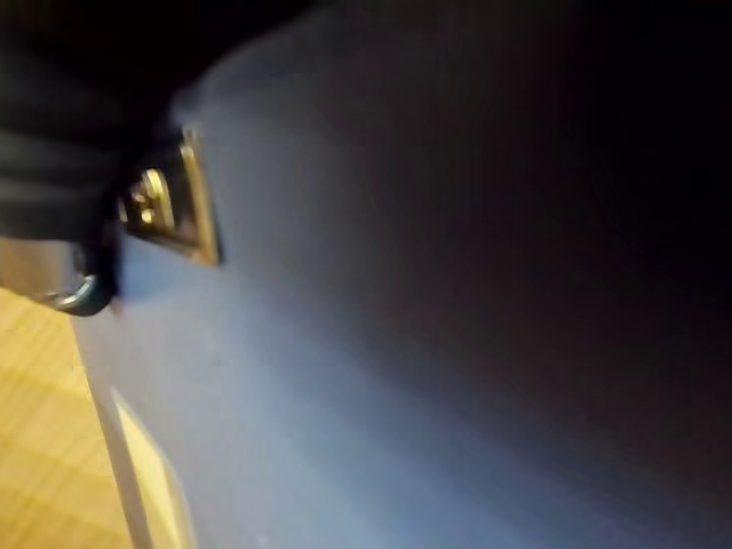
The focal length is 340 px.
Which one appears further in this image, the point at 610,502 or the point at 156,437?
the point at 156,437

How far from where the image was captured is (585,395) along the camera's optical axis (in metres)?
0.030

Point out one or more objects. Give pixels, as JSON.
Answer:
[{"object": "small brass-coloured fitting", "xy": [158, 185]}]

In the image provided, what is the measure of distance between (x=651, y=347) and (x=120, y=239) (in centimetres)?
9.6

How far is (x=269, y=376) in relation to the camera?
0.204 ft

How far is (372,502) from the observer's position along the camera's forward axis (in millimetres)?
70

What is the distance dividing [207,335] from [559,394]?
64 mm

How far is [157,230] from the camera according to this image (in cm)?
6.9

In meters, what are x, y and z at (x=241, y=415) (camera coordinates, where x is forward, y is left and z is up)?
(0.073, 0.024, -0.027)

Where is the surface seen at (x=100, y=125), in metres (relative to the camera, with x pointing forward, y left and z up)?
(0.064, 0.048, 0.030)

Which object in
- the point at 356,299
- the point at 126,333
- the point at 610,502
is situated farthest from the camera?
the point at 126,333

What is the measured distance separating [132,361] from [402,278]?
103 mm

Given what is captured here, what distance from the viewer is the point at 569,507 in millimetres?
33

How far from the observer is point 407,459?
5.6 cm

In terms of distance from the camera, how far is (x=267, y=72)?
0.043 meters

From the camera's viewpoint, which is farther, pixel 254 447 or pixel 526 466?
pixel 254 447

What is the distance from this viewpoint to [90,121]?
6.3 centimetres

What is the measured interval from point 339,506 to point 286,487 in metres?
0.024
